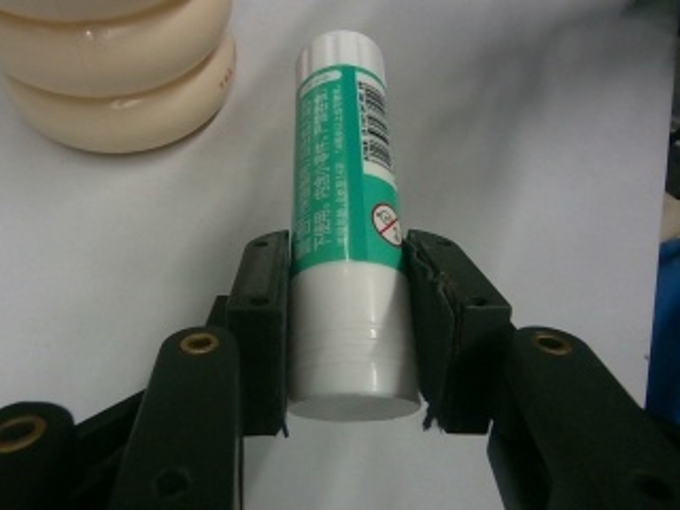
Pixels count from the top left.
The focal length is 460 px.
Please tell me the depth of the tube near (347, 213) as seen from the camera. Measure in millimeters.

83

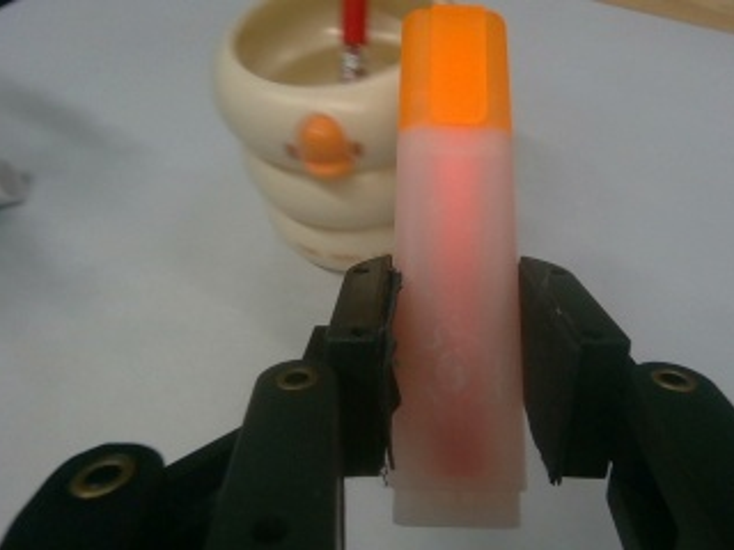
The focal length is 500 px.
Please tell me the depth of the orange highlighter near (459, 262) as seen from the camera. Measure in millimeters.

84

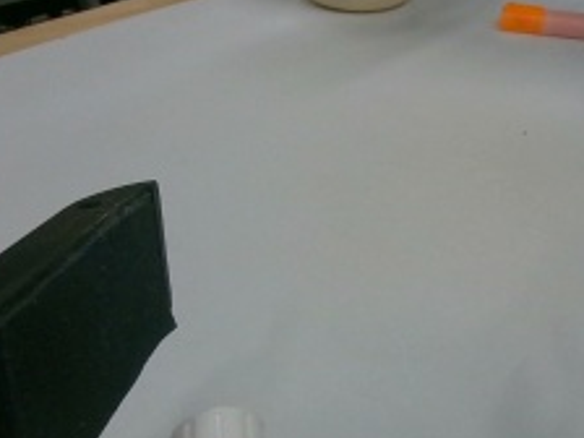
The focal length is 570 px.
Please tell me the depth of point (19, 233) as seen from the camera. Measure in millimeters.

267

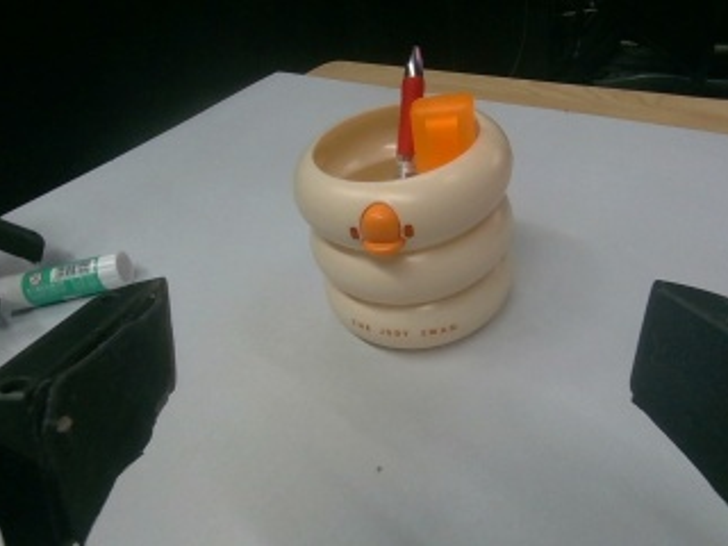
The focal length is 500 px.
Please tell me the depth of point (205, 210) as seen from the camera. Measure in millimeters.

413

